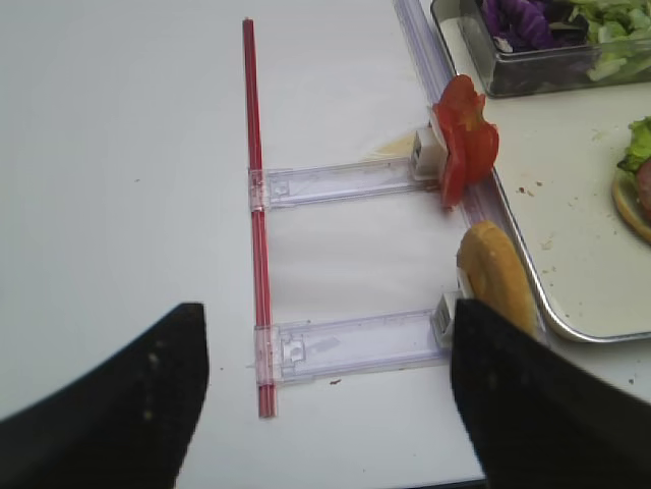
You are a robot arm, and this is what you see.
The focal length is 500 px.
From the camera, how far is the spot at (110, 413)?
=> ~7.2 centimeters
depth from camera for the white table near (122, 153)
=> ~43.5 centimeters
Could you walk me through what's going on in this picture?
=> A gripper with clear plastic arms along a red rod reaches over a pale tabletop, with red and tan pieces at the arms' ends. To the right is a light tray holding a clear container of shredded purple and green vegetables, with part of a sandwich-like item showing at the edge. Two dark, blurry shapes fill the lower corners of the view.
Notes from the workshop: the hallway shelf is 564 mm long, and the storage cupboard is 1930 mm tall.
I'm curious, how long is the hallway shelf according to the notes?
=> The hallway shelf is 564 mm long.
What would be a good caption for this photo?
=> A wrist camera's view of a gripper beside a tray of food on a pale tabletop.
